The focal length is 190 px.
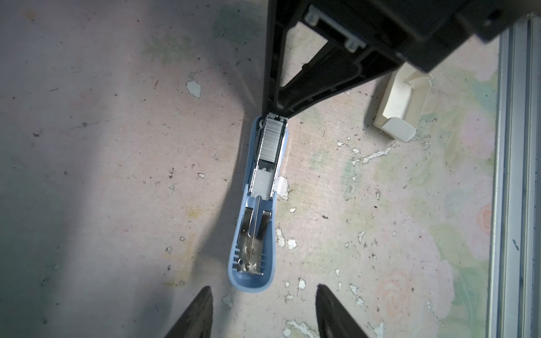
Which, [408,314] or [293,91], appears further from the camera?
[408,314]

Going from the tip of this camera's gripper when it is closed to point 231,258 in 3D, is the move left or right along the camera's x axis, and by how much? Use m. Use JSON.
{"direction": "left", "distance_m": 0.020}

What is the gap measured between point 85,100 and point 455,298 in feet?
1.117

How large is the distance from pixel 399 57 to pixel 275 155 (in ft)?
0.260

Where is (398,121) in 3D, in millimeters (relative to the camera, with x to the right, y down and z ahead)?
(108, -46, 151)

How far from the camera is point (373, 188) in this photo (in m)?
0.167

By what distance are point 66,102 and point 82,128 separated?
0.017m

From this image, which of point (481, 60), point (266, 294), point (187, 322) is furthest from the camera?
point (481, 60)

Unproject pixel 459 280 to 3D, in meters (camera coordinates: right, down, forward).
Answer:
(0.188, 0.086, 0.181)

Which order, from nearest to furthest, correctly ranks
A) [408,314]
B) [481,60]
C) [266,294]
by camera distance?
[266,294], [408,314], [481,60]

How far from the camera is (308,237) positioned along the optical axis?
0.152 meters

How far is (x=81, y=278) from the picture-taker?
0.119 meters

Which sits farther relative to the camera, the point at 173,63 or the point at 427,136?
the point at 427,136

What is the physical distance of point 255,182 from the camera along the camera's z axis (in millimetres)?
137

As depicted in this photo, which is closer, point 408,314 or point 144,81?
point 144,81

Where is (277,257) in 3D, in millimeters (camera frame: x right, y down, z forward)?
(11, 53, 146)

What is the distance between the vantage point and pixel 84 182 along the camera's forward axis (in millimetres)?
123

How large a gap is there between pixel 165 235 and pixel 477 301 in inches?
11.44

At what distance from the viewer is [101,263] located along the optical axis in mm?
122

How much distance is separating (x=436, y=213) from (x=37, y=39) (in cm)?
33.4

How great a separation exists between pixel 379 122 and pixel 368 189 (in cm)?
5.4

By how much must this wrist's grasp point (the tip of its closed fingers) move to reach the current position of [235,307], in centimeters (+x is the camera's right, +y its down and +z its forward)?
(-1.9, 3.2, 4.3)

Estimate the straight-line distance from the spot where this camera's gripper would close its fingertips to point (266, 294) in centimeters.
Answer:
5.5

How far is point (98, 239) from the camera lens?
0.402 ft

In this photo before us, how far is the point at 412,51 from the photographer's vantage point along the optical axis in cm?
6.3

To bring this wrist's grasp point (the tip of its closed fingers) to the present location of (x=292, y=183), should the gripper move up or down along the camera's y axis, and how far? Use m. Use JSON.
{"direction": "up", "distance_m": 0.051}

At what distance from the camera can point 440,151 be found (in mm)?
185
